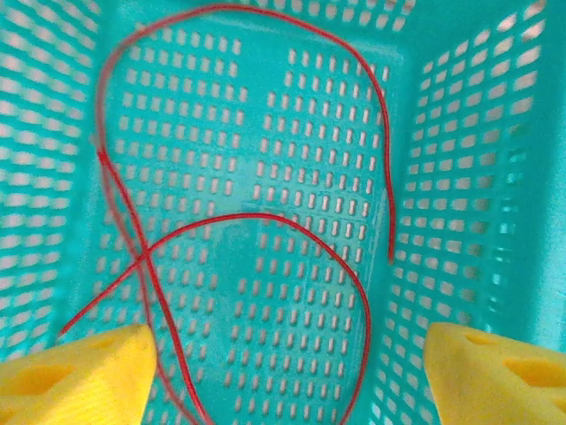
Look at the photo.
The Euclidean distance from the gripper fingertips to the teal basket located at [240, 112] is 165 mm.
